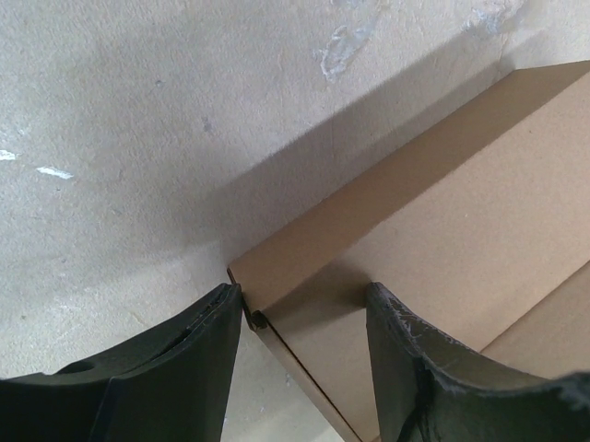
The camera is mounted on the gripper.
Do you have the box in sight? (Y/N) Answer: Y
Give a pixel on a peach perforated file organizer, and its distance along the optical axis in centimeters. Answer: I can't find the peach perforated file organizer in this picture.
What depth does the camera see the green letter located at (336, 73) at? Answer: I can't find the green letter in this picture.
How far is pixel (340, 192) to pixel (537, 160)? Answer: 8 centimeters
